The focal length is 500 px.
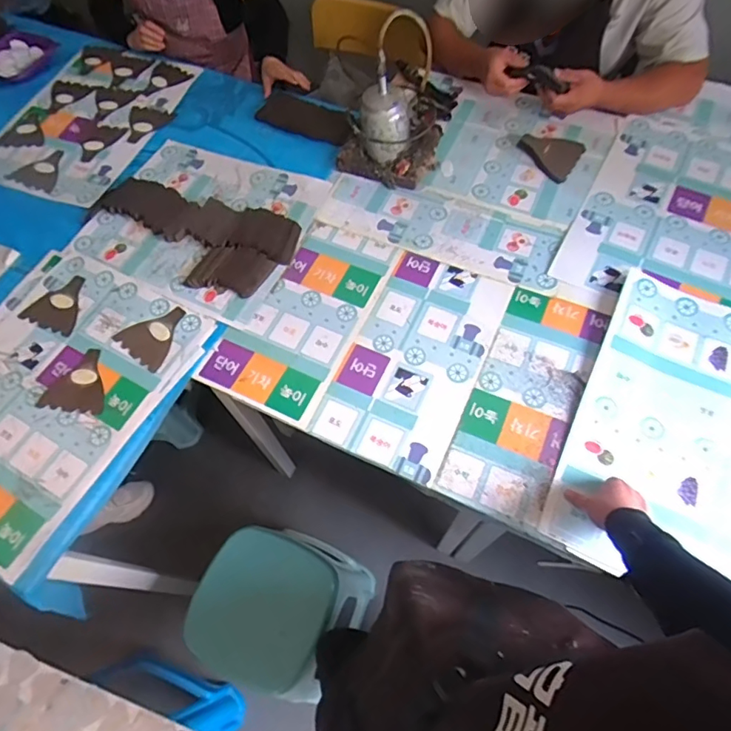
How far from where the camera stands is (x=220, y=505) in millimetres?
1660

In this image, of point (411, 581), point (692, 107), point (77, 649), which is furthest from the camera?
point (77, 649)

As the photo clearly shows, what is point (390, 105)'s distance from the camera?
0.975 meters

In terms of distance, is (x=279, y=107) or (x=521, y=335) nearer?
(x=521, y=335)

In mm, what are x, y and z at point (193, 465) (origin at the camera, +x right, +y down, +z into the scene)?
(-555, 323, 1625)

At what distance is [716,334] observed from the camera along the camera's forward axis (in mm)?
867

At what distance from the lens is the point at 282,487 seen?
5.630 ft

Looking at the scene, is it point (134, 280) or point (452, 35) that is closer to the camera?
point (134, 280)

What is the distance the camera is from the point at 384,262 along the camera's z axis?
1004 mm

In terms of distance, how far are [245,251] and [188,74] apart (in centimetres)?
58.8

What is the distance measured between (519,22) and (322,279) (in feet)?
2.441

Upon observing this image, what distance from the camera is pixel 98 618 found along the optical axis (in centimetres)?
134.7

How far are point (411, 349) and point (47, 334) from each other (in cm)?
69.7

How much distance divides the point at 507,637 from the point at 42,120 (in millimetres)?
1450

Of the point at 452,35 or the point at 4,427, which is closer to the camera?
the point at 4,427

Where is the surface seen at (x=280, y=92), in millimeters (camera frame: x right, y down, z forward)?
(-198, -637, 1177)

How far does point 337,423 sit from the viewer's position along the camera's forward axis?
34.53 inches

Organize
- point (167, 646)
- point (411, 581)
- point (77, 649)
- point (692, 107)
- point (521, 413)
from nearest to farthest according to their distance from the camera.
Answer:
point (411, 581)
point (521, 413)
point (692, 107)
point (77, 649)
point (167, 646)

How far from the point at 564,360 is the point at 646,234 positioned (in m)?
0.300

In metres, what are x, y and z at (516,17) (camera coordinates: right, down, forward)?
(0.337, -0.776, 1.123)

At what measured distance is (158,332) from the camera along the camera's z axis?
0.952 metres

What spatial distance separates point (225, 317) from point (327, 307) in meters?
0.198

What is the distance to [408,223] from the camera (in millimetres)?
1046
